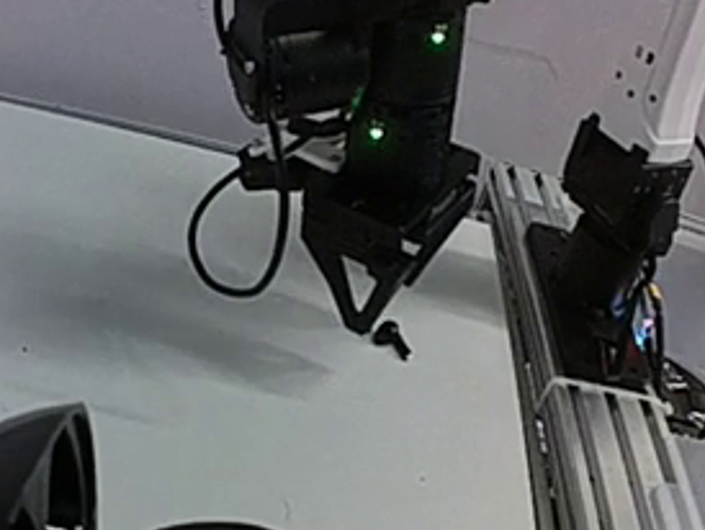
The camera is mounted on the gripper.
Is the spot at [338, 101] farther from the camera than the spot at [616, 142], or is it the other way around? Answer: the spot at [616, 142]
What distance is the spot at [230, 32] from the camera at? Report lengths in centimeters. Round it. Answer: 41 centimeters
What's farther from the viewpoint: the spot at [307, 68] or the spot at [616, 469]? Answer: the spot at [616, 469]
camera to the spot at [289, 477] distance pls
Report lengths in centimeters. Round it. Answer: 47 centimeters
